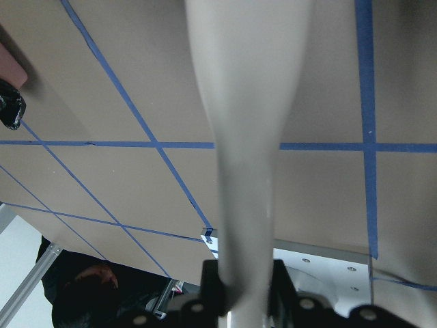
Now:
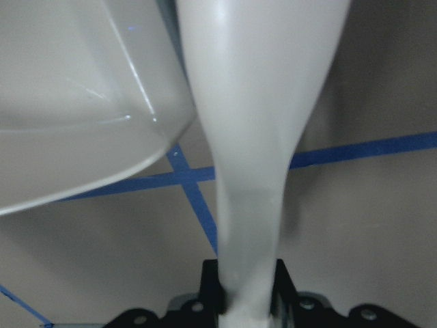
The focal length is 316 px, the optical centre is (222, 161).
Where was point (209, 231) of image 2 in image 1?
[370, 184]
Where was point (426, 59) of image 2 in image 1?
out of view
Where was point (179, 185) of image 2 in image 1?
[363, 152]
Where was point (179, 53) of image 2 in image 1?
[406, 79]
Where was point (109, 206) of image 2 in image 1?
[304, 158]
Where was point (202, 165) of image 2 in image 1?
[386, 142]
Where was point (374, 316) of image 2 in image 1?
on the gripper
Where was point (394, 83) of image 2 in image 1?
out of view
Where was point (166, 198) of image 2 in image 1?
[349, 158]
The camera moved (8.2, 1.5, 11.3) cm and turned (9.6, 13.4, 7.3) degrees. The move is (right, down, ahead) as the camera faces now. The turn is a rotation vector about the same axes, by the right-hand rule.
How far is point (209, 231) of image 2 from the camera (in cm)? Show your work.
Match in image 1: (370, 184)
Lens distortion: small
With the camera's turn undone = (370, 184) rotated by (-9.6, -13.4, -7.3) degrees = (294, 221)
Parallax in x = 294 - 209 = 85 px
Pixels from centre = 294 - 222 = 72 px
Depth = (focal length · move right - pixels from centre · move ahead) / parallax = (316 · 8.2 - 72 · 11.3) / 85 = (2591.2 - 813.6) / 85 = 1777.6 / 85 = 20.9 cm
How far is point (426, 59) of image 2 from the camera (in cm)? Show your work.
Match in image 1: out of view, so can't triangulate
Depth ≈ 12.3 cm
